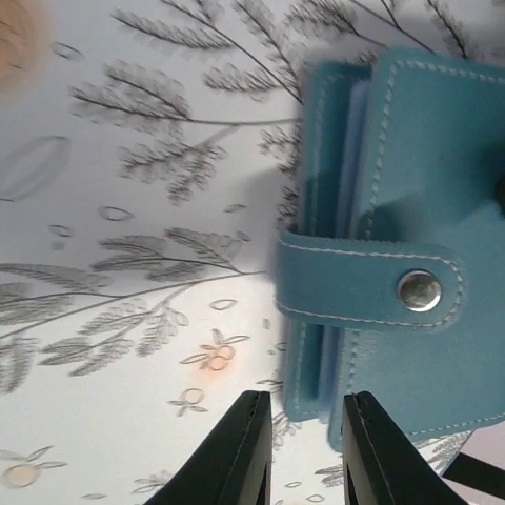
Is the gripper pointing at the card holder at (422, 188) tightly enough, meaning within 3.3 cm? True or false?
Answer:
false
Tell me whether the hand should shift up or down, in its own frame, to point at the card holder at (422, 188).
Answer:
up
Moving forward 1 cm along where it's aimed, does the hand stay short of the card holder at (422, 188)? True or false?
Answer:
true
